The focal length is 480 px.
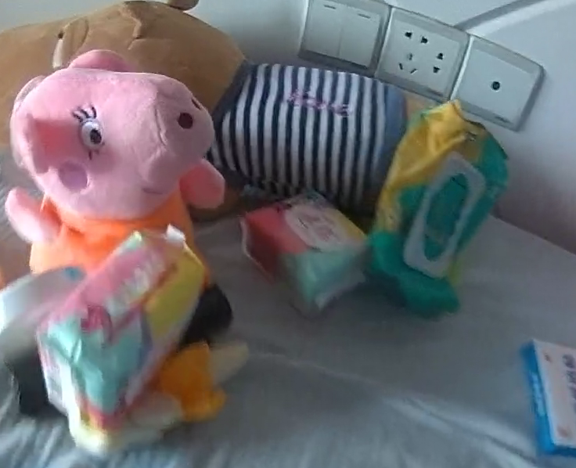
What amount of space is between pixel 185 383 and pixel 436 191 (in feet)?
0.769

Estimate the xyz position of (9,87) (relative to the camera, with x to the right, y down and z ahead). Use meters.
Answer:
(-0.242, -0.147, 0.377)

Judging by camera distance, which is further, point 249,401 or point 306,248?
point 306,248

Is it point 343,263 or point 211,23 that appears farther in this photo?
point 211,23

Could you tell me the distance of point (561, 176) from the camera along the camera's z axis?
1.729 ft

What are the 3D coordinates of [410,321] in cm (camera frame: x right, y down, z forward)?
(10.2, 6.8, 38.7)

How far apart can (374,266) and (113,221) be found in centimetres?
19.7

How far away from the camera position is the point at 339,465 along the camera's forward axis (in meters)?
0.285

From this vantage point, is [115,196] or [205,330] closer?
[115,196]

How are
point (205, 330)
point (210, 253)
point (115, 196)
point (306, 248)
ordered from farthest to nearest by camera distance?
point (210, 253)
point (306, 248)
point (205, 330)
point (115, 196)

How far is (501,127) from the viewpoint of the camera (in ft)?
1.680

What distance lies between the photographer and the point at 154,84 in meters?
0.215

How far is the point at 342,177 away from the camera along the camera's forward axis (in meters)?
0.395

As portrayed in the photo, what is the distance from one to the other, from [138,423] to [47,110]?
0.174 m

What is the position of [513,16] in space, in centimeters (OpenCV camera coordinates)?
(24.4, -23.6, 43.2)

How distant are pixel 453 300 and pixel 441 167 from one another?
0.107 metres

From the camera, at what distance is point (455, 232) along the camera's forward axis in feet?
1.273

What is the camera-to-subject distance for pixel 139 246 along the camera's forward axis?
0.763 ft

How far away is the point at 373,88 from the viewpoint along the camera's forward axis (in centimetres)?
40.3

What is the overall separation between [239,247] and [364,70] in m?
0.249

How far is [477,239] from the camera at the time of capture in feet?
1.615

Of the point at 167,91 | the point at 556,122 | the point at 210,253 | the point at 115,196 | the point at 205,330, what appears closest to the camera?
the point at 167,91

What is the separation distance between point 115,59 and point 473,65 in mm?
379
